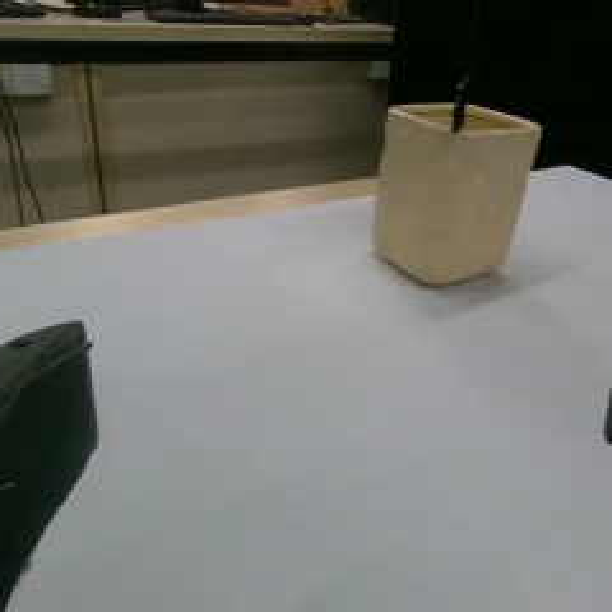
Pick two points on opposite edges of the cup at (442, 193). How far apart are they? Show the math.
Physical size ~ 9.8 cm
Edges: (377, 185), (521, 204)
Apparent size = sqrt((521 - 377)**2 + (204 - 185)**2) = 145 px
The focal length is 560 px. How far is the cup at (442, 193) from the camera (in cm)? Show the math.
Distance from the camera = focal length * physical size / apparent size = 560 * 9.8 / 145 = 37.8 cm
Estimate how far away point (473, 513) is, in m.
0.222
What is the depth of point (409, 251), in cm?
38.3
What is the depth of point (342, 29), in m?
1.346
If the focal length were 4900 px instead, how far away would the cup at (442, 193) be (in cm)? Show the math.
Distance from the camera = focal length * physical size / apparent size = 4900 * 9.8 / 145 = 331.2 cm
